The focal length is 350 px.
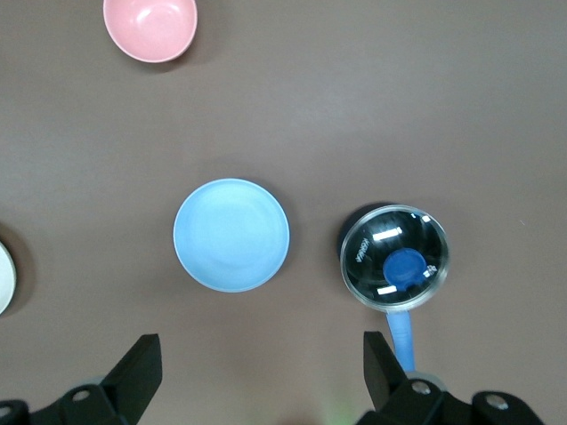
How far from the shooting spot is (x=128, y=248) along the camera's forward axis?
2.059 ft

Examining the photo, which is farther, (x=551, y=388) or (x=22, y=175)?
(x=551, y=388)

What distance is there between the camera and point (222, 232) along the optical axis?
0.617 m

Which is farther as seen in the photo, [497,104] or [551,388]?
[551,388]

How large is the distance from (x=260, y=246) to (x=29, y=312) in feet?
1.506

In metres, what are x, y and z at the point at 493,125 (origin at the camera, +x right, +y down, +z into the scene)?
(0.359, -0.148, 0.582)

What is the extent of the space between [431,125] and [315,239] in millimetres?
279

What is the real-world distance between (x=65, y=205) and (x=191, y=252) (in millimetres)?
242

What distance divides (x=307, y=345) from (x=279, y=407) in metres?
0.145

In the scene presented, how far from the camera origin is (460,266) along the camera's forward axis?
626 mm

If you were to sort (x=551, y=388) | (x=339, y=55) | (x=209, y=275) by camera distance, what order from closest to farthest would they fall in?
(x=339, y=55) → (x=209, y=275) → (x=551, y=388)

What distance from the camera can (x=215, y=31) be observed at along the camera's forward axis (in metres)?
0.560

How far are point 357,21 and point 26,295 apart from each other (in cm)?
76.7

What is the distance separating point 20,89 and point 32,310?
0.402m

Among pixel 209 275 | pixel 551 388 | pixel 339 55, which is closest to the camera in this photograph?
pixel 339 55

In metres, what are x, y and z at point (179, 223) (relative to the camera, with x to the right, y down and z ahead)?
(-0.179, 0.019, 0.593)

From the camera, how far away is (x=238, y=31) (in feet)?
1.835

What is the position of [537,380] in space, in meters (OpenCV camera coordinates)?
(0.493, 0.328, 0.660)

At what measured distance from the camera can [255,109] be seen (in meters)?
0.583

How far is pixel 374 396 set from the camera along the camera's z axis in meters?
0.131

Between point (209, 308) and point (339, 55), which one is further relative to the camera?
point (209, 308)

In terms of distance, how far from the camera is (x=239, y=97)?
57.9 centimetres

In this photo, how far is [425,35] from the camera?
55.7 cm
